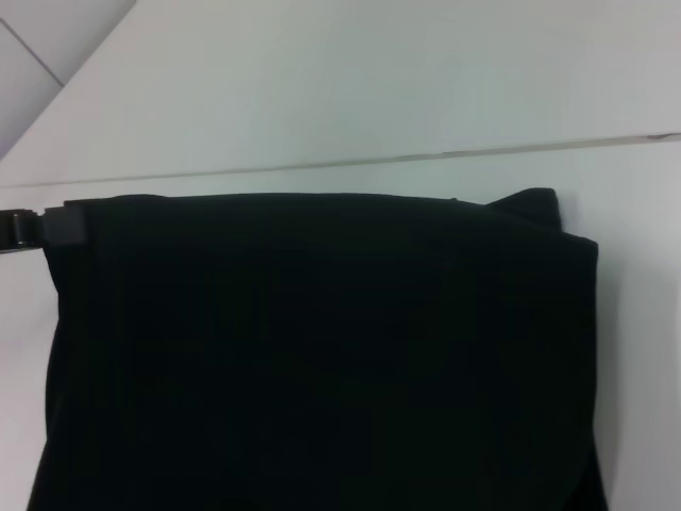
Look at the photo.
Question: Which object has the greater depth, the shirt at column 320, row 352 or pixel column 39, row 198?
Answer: pixel column 39, row 198

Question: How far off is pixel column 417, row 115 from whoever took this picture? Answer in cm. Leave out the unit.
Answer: 41.8

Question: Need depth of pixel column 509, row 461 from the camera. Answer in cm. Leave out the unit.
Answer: 24.3

